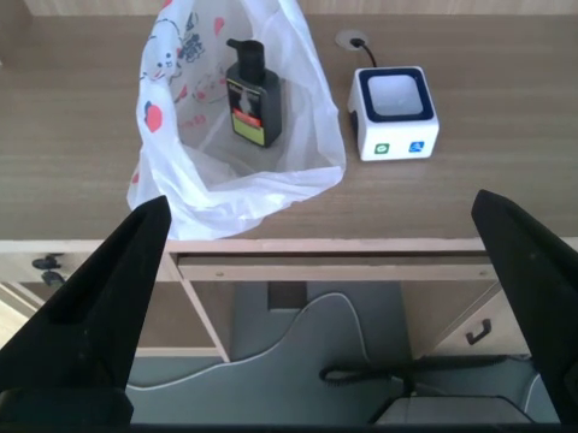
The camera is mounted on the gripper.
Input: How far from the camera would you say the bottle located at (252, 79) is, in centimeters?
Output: 46.9 centimeters
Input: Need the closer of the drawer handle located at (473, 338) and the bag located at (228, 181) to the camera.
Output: the bag
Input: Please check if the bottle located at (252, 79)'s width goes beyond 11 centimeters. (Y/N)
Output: N
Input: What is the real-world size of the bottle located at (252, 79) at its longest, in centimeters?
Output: 13.4 centimeters
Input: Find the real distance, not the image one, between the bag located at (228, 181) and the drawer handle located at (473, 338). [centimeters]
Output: 65.8 centimeters
